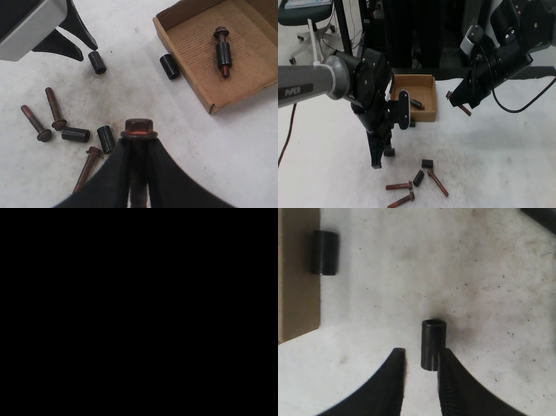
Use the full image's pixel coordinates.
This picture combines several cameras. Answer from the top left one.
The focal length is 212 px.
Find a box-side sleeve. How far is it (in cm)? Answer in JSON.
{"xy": [169, 66], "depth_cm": 29.9}
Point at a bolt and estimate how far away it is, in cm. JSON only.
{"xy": [139, 128], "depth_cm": 11.1}
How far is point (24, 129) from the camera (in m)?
0.32
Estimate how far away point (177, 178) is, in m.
0.08
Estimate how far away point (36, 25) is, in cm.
15.4
